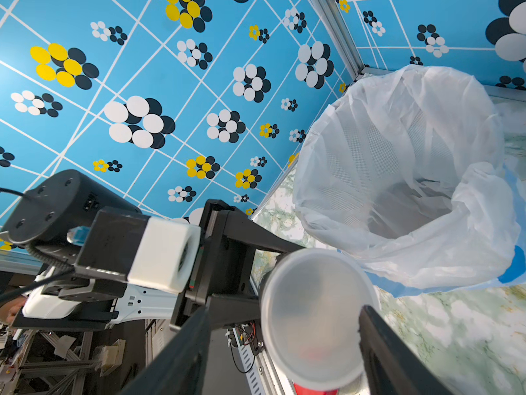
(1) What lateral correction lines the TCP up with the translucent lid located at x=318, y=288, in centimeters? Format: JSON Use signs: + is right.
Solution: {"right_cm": 1.7}
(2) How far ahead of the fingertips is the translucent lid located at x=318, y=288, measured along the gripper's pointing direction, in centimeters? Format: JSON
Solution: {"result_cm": 1.0}
